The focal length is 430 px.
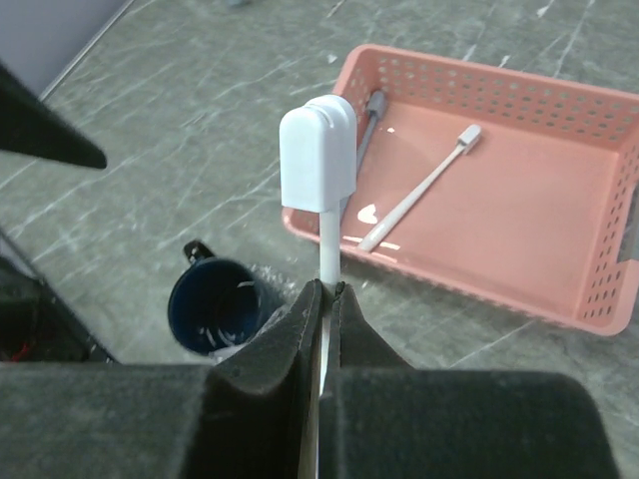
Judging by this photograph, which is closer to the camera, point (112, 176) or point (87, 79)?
point (112, 176)

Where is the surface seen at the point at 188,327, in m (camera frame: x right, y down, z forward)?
(-0.122, 0.082, 0.412)

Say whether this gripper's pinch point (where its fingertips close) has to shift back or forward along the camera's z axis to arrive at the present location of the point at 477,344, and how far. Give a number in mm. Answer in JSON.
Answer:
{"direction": "forward", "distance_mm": 258}

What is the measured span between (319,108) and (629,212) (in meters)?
0.357

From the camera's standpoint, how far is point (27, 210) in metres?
0.594

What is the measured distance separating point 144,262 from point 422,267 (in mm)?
325

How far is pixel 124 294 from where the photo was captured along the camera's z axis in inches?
20.50

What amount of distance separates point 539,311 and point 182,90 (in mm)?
507

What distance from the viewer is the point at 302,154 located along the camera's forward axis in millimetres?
110

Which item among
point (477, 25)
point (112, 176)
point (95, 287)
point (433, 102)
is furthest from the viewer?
point (112, 176)

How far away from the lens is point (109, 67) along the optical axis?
2.066 feet

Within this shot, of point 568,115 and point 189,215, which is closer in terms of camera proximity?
point 568,115

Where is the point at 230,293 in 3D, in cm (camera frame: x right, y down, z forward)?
(-9.5, 5.8, 47.0)

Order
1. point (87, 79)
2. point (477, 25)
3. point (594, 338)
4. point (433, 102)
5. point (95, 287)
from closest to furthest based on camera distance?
point (594, 338) → point (433, 102) → point (477, 25) → point (95, 287) → point (87, 79)

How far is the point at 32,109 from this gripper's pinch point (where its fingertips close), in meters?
0.201

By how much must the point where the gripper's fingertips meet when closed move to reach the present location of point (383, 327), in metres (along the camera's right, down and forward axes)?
(0.062, 0.071, 0.285)

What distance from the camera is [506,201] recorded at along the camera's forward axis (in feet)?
1.424

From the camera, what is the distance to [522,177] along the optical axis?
0.436 meters

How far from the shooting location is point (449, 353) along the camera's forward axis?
412mm

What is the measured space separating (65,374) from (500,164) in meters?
0.471

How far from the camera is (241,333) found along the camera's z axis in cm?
45.6

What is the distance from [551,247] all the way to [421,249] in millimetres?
126

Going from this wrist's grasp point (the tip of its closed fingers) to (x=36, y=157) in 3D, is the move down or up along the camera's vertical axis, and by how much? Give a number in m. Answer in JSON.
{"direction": "up", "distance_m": 0.067}

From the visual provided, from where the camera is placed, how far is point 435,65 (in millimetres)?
413

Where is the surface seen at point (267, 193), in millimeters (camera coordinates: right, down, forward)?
(-60, -54, 510)

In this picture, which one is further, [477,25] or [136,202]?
[136,202]

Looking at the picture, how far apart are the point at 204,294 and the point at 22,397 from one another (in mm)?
420
